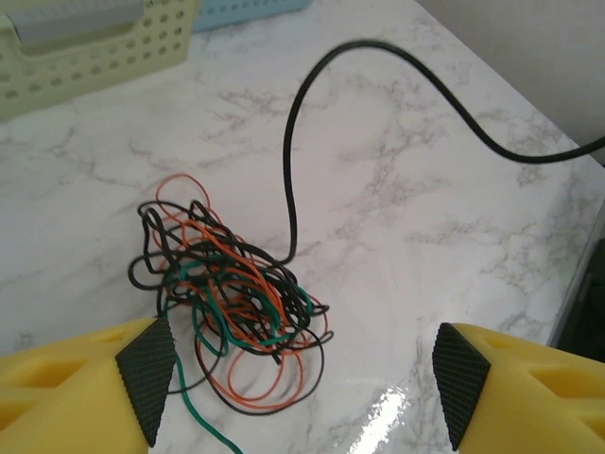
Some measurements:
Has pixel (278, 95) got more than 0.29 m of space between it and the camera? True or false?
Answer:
true
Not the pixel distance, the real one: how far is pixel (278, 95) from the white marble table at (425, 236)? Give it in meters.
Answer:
0.200 m
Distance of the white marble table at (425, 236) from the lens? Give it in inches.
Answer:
13.6 in
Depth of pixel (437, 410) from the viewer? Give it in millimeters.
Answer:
268 mm
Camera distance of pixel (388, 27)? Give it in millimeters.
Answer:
504 mm
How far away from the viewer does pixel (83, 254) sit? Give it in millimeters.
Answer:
238 mm
